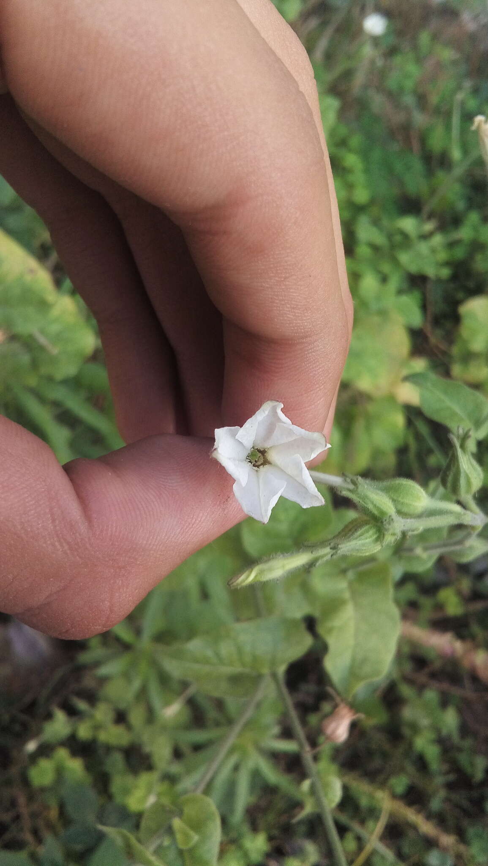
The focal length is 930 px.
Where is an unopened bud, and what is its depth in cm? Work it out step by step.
Location: (273, 569)
Edges: (227, 585), (321, 553)
Size in the image = √((321 - 227)² + (585 - 553)²) = 99 px
True size ≈ 1.7 cm
Distance = focal length · true size / size in the image = 930 · 1.7 / 99 = 16.0 cm
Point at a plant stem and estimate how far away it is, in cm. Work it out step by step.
Location: (233, 734)
Edges: (195, 793), (268, 675)
Size in the image = √((268 - 195)² + (793 - 675)²) = 139 px
True size ≈ 3.1 cm
Distance = focal length · true size / size in the image = 930 · 3.1 / 139 = 20.7 cm
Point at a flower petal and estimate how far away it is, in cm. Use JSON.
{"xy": [298, 447], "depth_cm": 15.5}
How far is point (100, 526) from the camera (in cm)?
14.7
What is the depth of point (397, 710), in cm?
27.1
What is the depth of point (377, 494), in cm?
16.0
